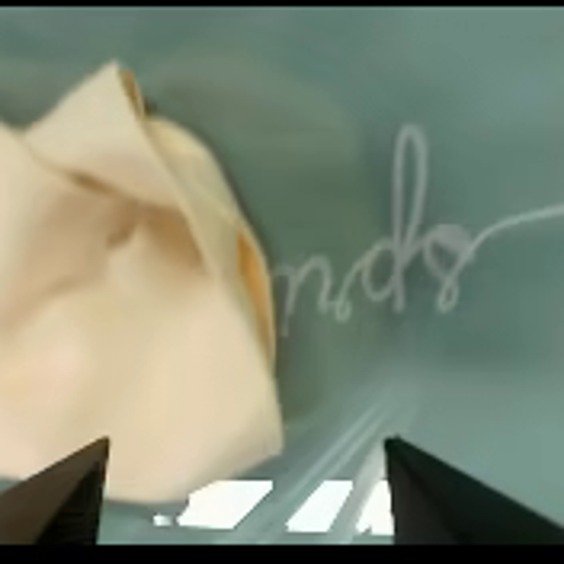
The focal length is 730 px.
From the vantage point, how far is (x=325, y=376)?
0.219 m

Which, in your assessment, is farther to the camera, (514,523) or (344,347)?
(344,347)

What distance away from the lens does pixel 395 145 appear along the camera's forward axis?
0.600ft

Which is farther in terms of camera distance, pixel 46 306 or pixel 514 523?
pixel 46 306

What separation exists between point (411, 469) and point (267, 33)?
11.4 centimetres

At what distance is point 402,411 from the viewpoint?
21.0cm

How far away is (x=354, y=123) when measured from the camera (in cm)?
18.6

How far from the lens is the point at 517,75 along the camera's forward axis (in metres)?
0.164

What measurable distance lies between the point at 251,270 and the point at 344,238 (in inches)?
1.14

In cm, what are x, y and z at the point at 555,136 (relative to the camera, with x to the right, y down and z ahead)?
(5.9, -3.1, 16.4)

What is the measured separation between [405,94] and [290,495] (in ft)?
0.449

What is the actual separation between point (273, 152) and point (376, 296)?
0.048 metres

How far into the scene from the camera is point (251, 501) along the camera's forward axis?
255 mm

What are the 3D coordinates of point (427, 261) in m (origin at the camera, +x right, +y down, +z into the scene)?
(0.037, -0.005, 0.190)

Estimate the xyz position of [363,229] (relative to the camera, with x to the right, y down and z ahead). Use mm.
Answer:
(21, -14, 195)

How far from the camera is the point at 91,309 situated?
22.7 cm

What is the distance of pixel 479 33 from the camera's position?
0.540 feet

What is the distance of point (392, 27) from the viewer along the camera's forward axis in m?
0.173

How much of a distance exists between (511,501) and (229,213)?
10.5 cm

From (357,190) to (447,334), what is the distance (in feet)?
0.145
